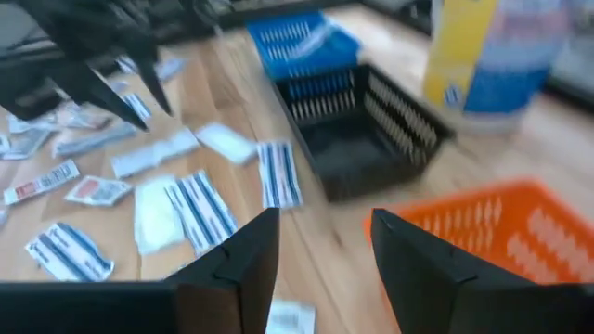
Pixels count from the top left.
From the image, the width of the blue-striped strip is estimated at 3.2 cm.
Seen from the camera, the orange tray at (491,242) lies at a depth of 20.1 cm.
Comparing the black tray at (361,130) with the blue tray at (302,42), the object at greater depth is the blue tray.
